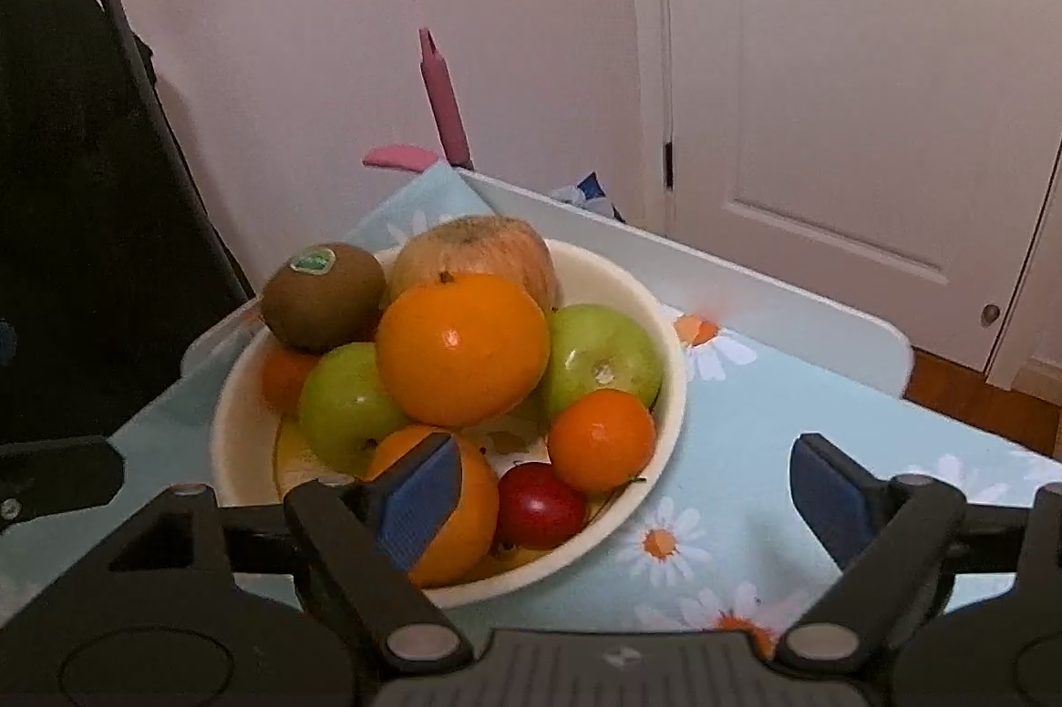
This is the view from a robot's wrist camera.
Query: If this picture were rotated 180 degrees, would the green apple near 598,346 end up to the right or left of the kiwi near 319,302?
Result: left
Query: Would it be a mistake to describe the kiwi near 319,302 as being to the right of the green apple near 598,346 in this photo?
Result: yes
